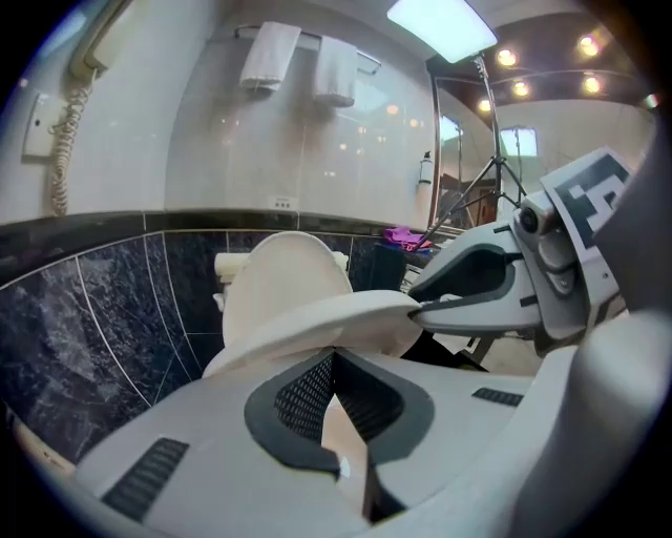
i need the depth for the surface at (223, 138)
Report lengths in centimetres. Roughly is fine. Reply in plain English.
From where the picture was taken, the surface at (223, 138) is about 35 centimetres away.
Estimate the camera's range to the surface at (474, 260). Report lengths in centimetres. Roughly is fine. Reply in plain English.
Along the camera's viewing axis, the surface at (474, 260) is 12 centimetres out.
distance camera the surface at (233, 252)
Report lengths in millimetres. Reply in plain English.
Relative to the camera, the surface at (233, 252) sits at a depth of 481 millimetres.
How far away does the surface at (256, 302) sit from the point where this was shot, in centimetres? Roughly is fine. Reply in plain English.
Relative to the camera, the surface at (256, 302) sits at a depth of 35 centimetres.
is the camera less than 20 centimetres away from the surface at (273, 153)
No.
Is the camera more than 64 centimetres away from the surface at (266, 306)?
No.
